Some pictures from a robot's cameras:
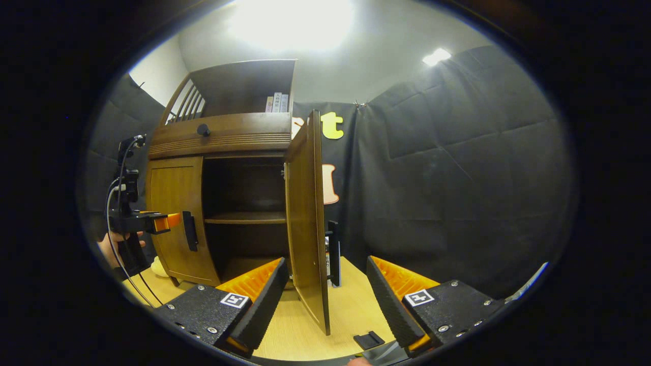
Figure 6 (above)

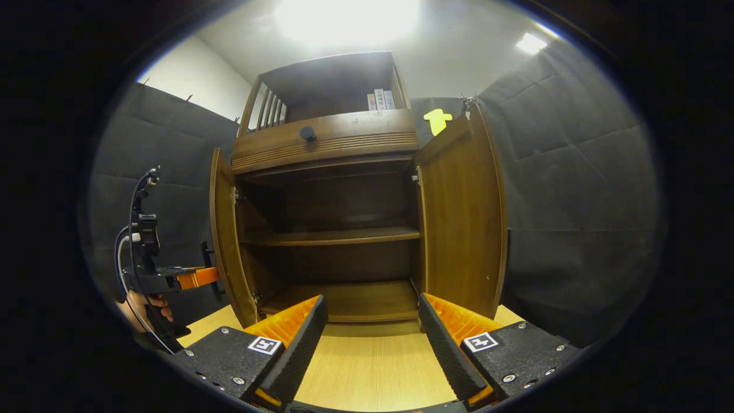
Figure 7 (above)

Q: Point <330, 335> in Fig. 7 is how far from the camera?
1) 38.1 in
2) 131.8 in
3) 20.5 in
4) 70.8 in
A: 3
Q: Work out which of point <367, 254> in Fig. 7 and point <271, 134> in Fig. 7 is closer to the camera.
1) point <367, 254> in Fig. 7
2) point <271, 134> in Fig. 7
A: 2
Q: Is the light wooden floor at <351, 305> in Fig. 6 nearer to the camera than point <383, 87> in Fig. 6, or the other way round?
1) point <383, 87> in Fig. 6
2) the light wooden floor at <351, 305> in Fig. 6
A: 2
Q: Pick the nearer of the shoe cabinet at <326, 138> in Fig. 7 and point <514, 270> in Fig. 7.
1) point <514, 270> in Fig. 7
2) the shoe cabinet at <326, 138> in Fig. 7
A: 2
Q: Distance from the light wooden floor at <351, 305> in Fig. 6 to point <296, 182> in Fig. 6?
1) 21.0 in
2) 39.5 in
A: 1
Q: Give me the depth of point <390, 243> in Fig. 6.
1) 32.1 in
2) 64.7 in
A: 1
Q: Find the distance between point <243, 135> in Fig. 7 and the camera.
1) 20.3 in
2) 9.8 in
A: 1
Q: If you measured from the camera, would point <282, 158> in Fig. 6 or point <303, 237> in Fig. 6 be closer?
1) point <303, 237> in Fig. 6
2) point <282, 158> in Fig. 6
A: 1
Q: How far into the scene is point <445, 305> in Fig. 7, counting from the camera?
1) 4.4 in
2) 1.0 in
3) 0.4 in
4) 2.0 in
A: 1
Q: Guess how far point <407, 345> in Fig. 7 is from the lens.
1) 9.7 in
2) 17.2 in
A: 2
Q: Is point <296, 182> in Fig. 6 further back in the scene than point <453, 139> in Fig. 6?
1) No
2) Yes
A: 1
